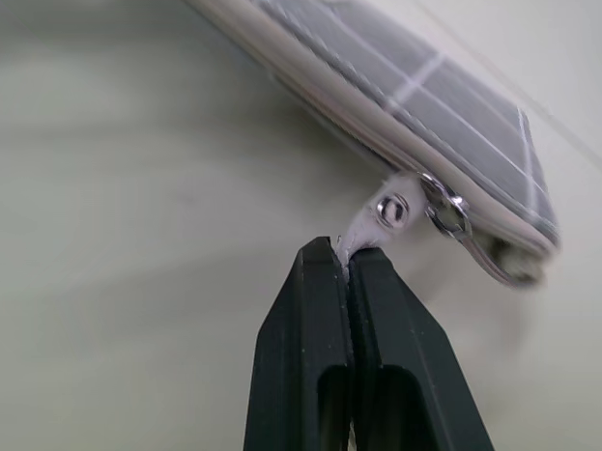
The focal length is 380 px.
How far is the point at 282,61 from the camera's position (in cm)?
9.4

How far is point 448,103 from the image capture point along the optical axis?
0.105 metres

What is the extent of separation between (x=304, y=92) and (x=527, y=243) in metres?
0.067

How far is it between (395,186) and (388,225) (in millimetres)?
11

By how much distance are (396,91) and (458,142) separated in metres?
0.020

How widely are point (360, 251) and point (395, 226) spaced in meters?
0.012

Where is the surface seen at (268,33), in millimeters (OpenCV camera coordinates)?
(-8, -47, 92)

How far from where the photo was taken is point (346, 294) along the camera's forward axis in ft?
0.235

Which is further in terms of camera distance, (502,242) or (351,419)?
(502,242)

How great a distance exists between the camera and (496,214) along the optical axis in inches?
3.61

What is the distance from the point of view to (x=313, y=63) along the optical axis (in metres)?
0.091

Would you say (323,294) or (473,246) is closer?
(323,294)

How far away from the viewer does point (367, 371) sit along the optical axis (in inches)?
2.39

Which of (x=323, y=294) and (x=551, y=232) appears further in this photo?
(x=551, y=232)

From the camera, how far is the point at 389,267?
0.076 m

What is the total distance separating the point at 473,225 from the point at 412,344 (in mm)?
46

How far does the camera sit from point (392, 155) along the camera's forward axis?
0.094 meters

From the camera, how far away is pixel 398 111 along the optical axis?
0.092 metres

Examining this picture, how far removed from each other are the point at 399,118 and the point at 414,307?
46mm

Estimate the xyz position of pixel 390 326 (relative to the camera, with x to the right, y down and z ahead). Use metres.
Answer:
(0.015, 0.017, 0.063)

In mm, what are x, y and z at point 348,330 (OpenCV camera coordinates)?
(8, 17, 63)
